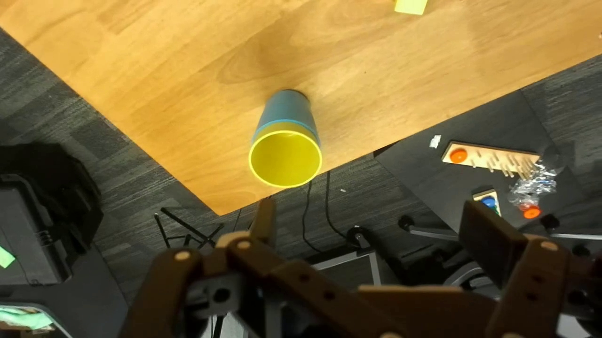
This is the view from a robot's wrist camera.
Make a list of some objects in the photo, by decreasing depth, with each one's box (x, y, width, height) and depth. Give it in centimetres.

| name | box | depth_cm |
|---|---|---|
| green sticky note | [0, 246, 15, 22] | 131.8 |
| orange disc | [523, 206, 18, 13] | 89.0 |
| clear plastic bag | [508, 161, 53, 48] | 82.3 |
| wooden peg board | [442, 141, 98, 38] | 79.8 |
| orange disc | [450, 148, 17, 16] | 79.2 |
| yellow cup | [249, 122, 74, 66] | 40.8 |
| blue cup | [253, 90, 66, 54] | 38.7 |

